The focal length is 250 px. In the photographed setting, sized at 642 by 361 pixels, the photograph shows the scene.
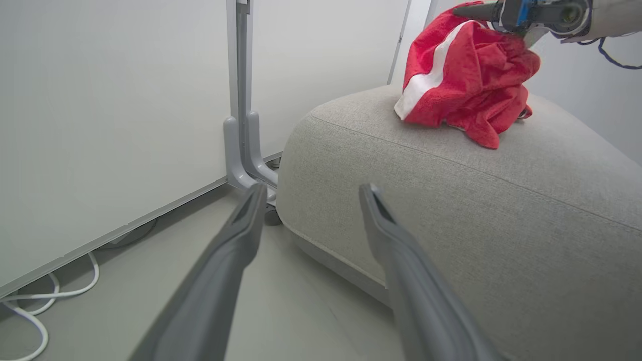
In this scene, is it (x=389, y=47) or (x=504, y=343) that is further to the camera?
(x=389, y=47)

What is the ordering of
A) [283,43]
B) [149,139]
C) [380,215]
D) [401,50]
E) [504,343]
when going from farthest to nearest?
[401,50] > [283,43] > [149,139] > [504,343] > [380,215]

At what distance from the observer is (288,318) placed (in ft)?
1.430

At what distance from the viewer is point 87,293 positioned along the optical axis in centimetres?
42.1

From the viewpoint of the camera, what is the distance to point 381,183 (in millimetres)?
328

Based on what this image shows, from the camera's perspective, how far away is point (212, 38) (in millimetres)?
486

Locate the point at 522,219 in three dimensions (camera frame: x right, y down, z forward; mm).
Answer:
(215, 50, 257)

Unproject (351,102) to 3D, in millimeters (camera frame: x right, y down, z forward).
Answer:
(53, -121, 423)

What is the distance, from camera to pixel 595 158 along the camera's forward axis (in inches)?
11.57

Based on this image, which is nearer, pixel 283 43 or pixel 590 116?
pixel 283 43

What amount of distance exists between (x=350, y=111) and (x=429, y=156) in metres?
0.146

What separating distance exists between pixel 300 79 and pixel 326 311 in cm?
64.1

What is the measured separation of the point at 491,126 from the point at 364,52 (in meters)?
0.873

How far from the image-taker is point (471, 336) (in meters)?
0.049

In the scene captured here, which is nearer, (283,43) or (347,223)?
(347,223)

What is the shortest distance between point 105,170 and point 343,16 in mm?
806

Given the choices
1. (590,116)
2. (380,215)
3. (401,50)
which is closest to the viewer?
(380,215)

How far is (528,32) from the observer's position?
0.993 ft

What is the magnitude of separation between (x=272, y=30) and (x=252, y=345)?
66.9 centimetres

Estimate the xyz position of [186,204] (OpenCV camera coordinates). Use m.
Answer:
(-0.365, 0.085, 0.660)

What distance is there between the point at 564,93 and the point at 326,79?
1001 millimetres

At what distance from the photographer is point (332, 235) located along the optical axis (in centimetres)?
40.7

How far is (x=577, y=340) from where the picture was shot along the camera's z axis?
251mm
